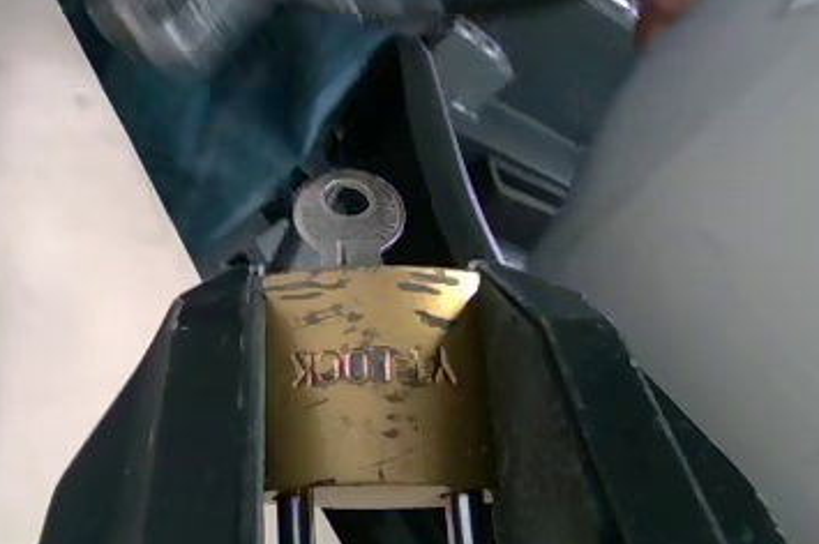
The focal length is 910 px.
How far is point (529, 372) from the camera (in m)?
0.08
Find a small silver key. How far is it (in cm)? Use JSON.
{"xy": [347, 210], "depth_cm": 11.2}
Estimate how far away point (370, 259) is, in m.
0.10
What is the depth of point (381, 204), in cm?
10.9
